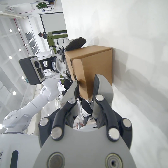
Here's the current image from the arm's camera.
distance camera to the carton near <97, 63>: 123 mm
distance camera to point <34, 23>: 5260 mm
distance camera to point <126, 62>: 115 mm
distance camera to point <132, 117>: 143 mm
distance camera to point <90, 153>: 48 mm
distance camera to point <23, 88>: 5372 mm
